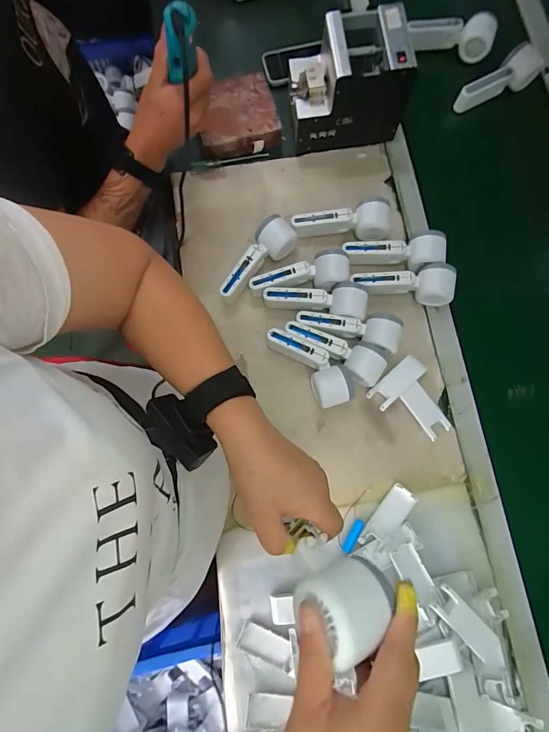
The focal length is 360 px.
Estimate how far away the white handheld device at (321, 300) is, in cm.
60.3
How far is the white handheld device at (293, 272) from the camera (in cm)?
61.7
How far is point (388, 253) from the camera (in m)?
0.590
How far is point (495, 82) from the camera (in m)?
0.653
